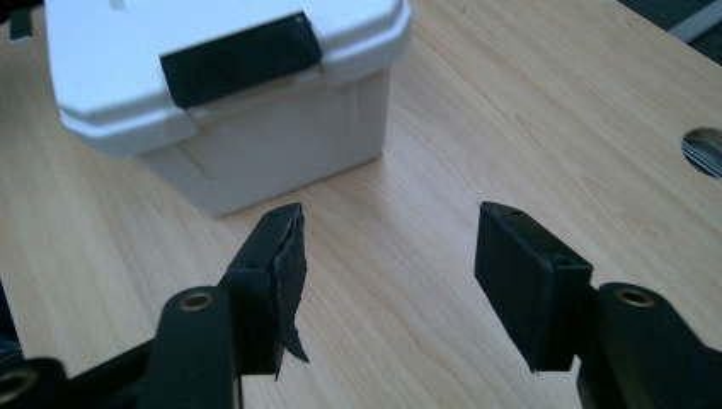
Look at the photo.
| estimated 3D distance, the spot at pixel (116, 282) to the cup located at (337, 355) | not in this picture |
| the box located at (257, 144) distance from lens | 9 inches |
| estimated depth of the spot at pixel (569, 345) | 3 inches |
